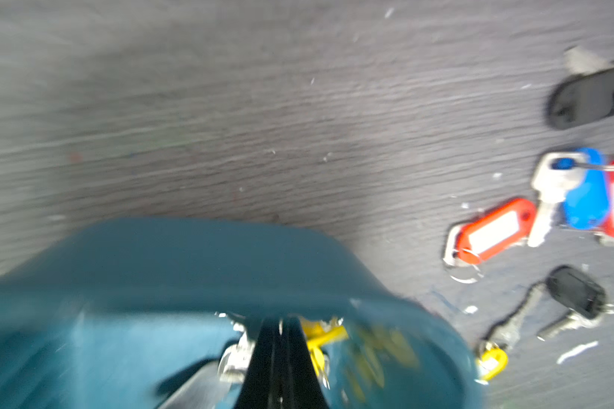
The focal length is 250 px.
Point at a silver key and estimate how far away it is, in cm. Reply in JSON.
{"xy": [505, 333], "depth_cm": 16.1}
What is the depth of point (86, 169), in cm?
10.4
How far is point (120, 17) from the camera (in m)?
0.091
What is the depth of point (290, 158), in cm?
11.3
